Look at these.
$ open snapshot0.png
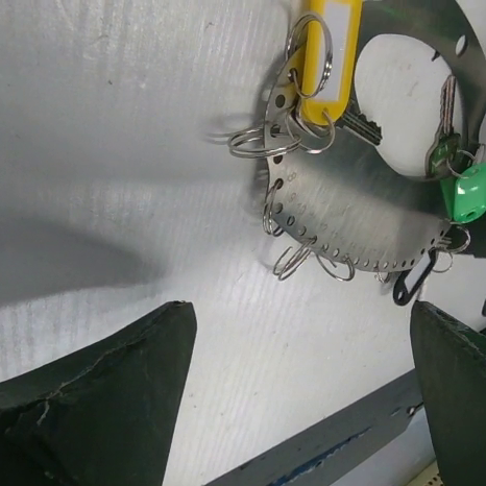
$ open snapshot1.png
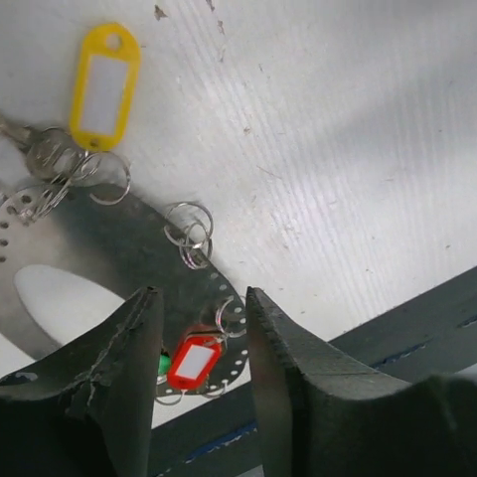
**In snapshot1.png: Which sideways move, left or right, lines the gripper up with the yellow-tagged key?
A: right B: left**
B: left

